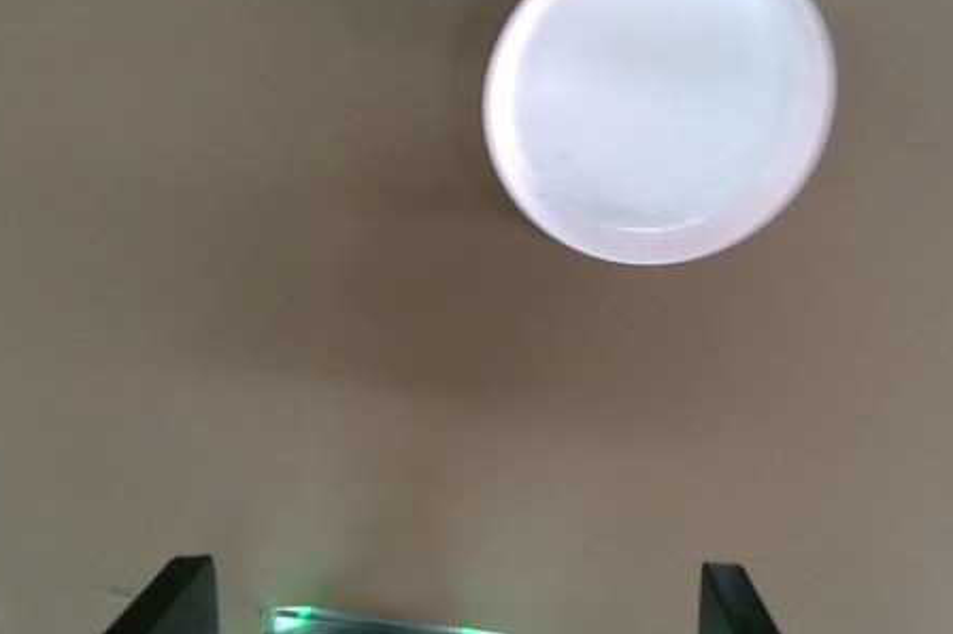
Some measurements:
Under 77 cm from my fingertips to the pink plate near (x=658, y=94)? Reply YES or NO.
YES
